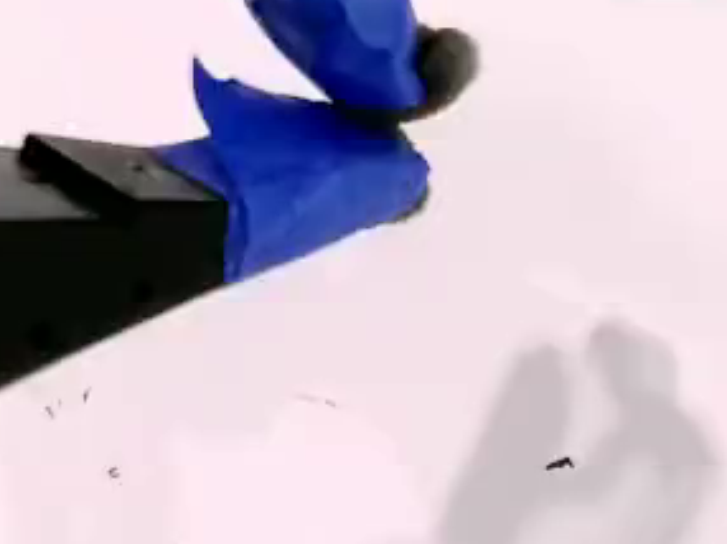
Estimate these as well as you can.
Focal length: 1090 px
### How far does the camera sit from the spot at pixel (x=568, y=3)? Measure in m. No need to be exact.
0.21

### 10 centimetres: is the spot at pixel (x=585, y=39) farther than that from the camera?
Yes

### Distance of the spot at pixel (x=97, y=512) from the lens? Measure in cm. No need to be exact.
28

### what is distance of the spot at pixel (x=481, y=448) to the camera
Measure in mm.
205

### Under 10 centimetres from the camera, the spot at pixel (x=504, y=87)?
No

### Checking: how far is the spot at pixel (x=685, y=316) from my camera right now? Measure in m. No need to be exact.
0.18

